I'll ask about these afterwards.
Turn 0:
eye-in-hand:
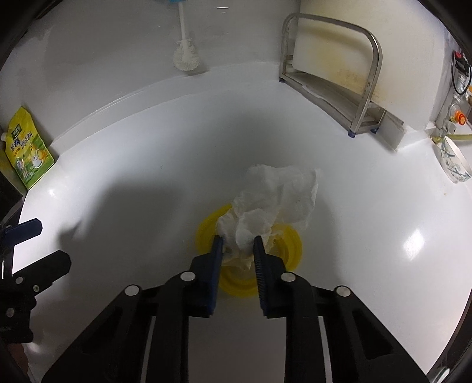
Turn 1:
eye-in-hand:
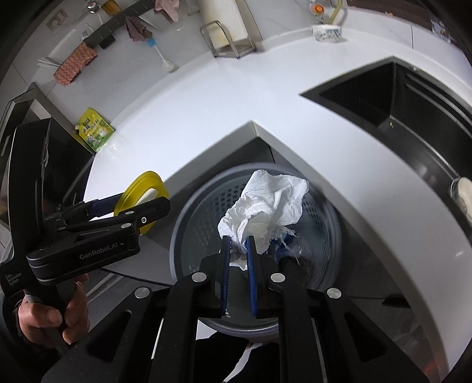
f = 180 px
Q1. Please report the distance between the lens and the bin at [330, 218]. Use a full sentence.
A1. From the lens, the bin at [330, 218] is about 21.2 centimeters away.

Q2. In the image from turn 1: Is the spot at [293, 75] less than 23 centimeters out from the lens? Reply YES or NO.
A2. NO.

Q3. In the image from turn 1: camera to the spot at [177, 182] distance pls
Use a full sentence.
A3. Looking through the camera, the spot at [177, 182] is about 28.4 centimeters away.

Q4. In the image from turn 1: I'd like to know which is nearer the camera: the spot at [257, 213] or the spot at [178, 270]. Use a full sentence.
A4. In the comparison between the spot at [257, 213] and the spot at [178, 270], the closer to the camera is the spot at [257, 213].

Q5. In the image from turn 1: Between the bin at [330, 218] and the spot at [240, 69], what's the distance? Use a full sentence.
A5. The straight-line distance between the bin at [330, 218] and the spot at [240, 69] is 44.9 centimeters.

